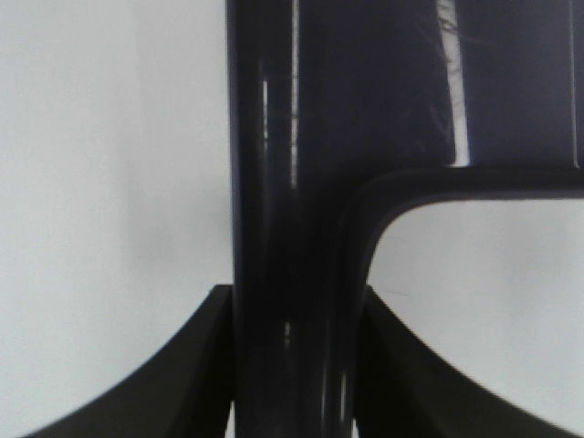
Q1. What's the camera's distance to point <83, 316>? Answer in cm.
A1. approx. 19.1 centimetres

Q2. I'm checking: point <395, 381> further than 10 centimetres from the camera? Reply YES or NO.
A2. NO

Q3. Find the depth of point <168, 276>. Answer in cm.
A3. approx. 18.7 centimetres

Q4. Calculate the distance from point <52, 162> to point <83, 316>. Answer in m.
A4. approx. 0.065 metres

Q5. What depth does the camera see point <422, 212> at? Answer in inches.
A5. approx. 7.1 inches

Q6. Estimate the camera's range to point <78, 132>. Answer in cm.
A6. approx. 17.8 centimetres

